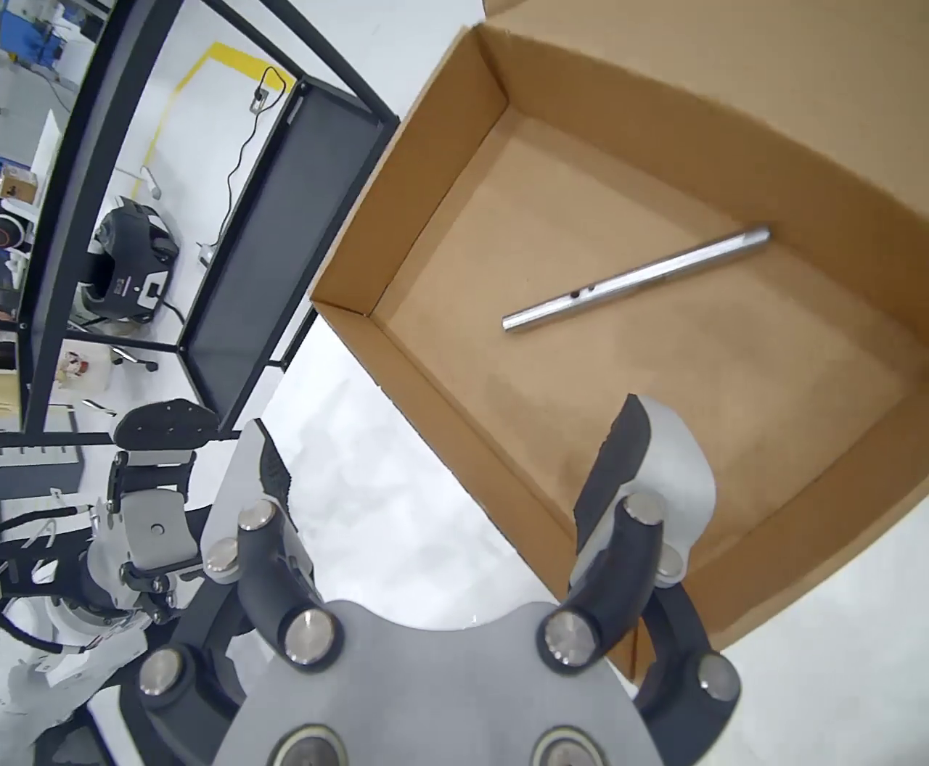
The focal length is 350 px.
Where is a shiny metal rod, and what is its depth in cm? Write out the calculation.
Location: (636, 278)
Endpoints: (502, 325), (770, 233)
Size in pixels = √((770 - 502)² + (325 - 233)²) = 283 px
Actual size ≈ 15.8 cm
Distance = focal length · actual size / size in pixels = 350 · 15.8 / 283 = 19.5 cm
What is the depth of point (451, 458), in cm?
21.7
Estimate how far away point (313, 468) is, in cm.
35.4
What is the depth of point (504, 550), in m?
0.254
